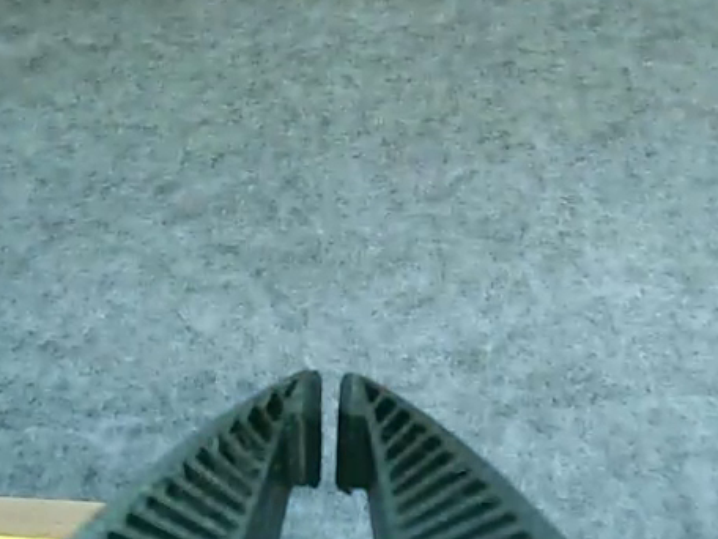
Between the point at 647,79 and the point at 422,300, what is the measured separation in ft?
0.416

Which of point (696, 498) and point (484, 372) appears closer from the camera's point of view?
point (696, 498)

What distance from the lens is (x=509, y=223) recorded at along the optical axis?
23.7cm

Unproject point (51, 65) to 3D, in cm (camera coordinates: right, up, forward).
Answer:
(-12.9, 8.6, 29.9)

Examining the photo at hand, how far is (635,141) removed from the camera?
9.88 inches

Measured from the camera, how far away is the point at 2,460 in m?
0.209

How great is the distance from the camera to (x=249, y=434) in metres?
0.110

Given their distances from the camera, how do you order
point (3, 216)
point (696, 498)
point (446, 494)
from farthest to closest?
1. point (3, 216)
2. point (696, 498)
3. point (446, 494)

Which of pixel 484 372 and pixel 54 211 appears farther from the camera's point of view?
pixel 54 211

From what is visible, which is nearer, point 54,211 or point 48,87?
point 54,211

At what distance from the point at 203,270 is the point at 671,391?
149mm

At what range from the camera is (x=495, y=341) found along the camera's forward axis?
216 millimetres

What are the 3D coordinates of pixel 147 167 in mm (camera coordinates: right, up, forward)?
(-79, 38, 265)

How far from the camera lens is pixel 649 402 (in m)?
0.202

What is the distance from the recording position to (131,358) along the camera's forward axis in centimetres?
22.3

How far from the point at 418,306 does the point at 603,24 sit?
0.148 m

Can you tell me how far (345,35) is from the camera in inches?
11.58

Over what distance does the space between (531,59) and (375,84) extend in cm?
6.2

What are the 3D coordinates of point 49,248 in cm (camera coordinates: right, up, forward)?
(-10.7, 0.7, 24.8)

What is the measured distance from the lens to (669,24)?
0.918 feet

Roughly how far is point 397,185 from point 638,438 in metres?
0.113

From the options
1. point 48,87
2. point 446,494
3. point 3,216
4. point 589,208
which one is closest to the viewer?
point 446,494

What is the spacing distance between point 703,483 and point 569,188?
102 mm
